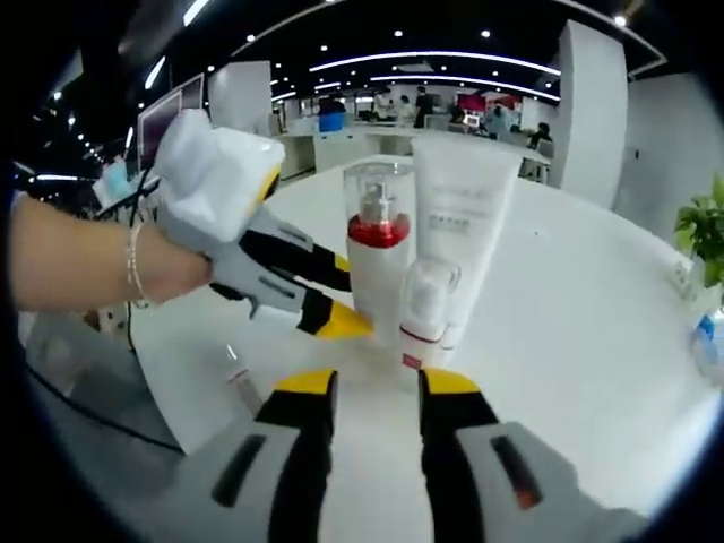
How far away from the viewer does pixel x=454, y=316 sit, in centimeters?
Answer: 15.5 centimeters
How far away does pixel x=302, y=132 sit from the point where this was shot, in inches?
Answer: 116.6 inches
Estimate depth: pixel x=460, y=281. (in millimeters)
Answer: 138 millimeters
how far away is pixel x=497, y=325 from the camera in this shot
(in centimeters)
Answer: 24.0 centimeters
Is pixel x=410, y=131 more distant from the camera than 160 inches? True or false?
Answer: false
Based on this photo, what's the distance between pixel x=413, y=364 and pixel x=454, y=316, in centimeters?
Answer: 4.4 centimeters
